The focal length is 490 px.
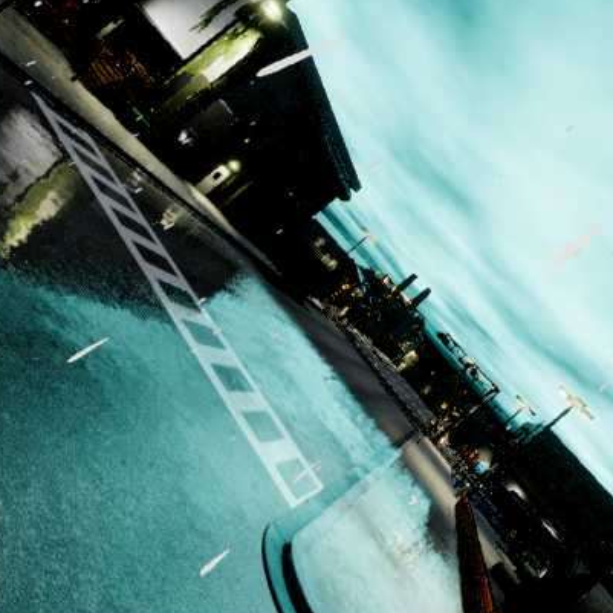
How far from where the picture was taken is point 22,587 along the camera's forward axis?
4.51 m

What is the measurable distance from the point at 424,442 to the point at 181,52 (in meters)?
37.2

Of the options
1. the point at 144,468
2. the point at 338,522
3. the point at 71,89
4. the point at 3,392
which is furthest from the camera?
the point at 71,89

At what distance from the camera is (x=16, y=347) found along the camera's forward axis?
6384mm

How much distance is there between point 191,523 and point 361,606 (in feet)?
13.5

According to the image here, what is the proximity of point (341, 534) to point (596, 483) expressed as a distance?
8916 centimetres

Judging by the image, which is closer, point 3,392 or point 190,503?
point 3,392

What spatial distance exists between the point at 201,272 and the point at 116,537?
12.8 metres

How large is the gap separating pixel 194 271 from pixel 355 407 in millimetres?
13553

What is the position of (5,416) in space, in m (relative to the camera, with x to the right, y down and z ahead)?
(-3.19, 1.12, 5.52)

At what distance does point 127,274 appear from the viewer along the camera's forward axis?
11435 mm

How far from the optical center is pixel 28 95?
14.4m

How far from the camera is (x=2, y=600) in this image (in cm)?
430

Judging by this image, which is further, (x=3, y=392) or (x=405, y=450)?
(x=405, y=450)

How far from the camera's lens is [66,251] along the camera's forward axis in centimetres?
946

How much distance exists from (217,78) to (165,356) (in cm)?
1998

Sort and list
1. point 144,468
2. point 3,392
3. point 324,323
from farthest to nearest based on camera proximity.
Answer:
point 324,323 → point 144,468 → point 3,392

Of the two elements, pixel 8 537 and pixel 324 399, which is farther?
pixel 324 399

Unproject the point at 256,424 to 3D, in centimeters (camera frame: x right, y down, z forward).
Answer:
(-116, 266, 1204)

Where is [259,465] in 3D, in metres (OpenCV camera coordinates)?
(-0.94, 3.12, 10.54)

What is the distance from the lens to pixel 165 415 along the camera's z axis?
28.1 feet

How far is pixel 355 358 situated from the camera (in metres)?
49.8

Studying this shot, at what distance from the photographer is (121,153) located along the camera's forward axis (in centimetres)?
1977
